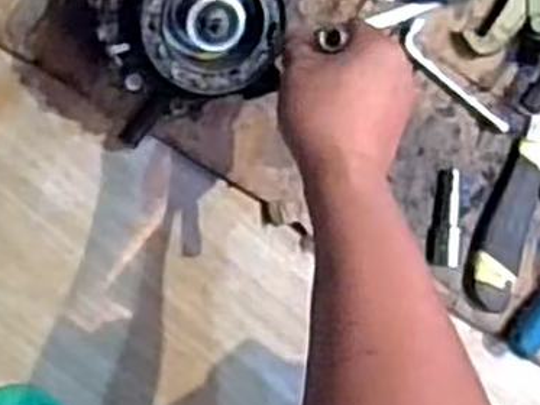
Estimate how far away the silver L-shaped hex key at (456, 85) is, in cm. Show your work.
Edge pixels: (409, 24), (505, 136)
True size ≈ 11.7 cm
Apparent size = sqrt((505 - 409)^2 + (136 - 24)^2) = 148 px
Focal length ≈ 970 px
Depth = focal length * true size / apparent size = 970 * 11.7 / 148 = 76.7 cm
